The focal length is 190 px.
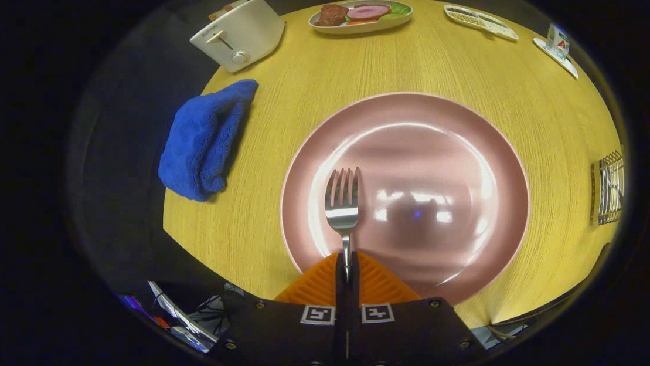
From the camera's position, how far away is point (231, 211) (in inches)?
8.51

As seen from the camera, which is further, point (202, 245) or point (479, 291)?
point (202, 245)

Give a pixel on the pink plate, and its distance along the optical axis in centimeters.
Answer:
(485,155), 11.6 centimeters

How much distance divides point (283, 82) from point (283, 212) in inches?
8.20

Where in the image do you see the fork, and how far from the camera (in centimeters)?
[343, 199], 14.5 centimeters

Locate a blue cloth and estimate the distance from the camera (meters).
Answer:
[206, 140], 0.185 meters

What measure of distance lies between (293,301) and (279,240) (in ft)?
0.362

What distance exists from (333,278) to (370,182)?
92mm

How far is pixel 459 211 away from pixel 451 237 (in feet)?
0.082

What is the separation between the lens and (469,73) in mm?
138

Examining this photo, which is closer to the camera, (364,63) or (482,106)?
(482,106)

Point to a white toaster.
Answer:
[238, 34]

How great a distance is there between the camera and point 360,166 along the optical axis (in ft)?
0.521

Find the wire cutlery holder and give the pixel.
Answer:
(609,187)

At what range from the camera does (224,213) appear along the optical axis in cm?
22.1

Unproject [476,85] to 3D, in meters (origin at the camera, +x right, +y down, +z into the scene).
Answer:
(0.169, -0.128, 0.133)

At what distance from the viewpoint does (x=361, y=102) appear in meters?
0.148

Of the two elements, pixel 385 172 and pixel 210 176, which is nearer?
pixel 385 172

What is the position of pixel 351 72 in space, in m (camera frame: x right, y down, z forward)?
(0.028, -0.157, 0.195)

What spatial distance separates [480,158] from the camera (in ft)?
0.389

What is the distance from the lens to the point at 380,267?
110 millimetres

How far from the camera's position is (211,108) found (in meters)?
0.179
